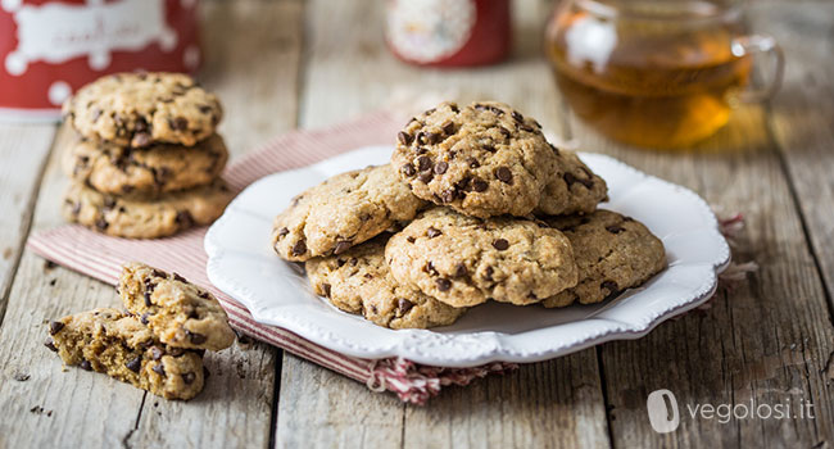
Looking at this picture, how long is the chocolate chip cookie at pixel [480, 259]? Around 7.6 centimeters long.
The pile of cookies on plate at pixel [463, 225] and the cookie with golden brown edge at pixel [145, 211]: which of them is farther from the lens? The cookie with golden brown edge is further away.
Guess the length of the pile of cookies on plate at pixel [463, 225]. It comes to about 15.2 centimeters.
which is bigger between the white ceramic plate at pixel [479, 323] and the broken cookie piece at pixel [126, 353] I think the white ceramic plate.
What's the end-to-end length of the cookie with golden brown edge at pixel [145, 211]? Roughly 7.9 centimeters.
